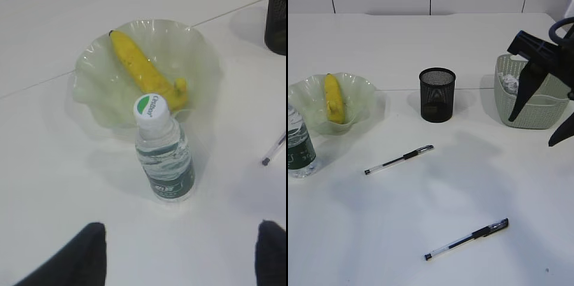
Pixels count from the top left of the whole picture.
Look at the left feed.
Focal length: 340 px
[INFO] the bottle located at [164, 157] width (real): 57 mm
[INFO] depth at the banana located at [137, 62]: 531 mm
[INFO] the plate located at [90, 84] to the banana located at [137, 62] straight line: 80 mm
